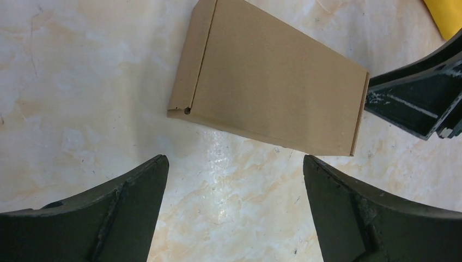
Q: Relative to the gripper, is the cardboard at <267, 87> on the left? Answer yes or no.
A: no
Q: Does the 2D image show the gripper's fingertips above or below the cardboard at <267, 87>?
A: below
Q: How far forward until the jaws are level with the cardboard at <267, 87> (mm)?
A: 64
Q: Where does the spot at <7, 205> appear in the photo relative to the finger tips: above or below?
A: below
